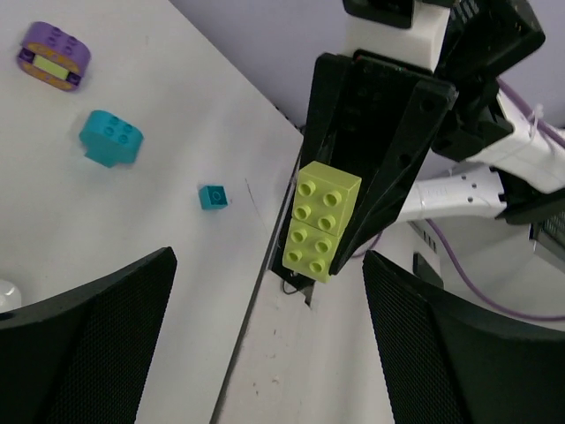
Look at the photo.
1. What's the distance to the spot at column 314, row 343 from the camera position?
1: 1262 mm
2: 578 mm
2
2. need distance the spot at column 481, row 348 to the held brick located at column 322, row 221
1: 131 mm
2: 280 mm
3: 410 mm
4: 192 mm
1
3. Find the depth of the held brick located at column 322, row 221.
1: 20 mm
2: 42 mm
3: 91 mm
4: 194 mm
4
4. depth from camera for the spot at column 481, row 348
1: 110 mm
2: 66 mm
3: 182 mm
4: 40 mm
2
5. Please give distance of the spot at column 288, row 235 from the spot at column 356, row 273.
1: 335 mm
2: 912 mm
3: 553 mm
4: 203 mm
3
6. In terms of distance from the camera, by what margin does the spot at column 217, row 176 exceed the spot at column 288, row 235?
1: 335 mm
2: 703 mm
1
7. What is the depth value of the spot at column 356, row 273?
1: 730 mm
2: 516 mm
1
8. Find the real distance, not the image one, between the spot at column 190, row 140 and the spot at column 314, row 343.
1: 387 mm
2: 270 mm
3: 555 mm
1
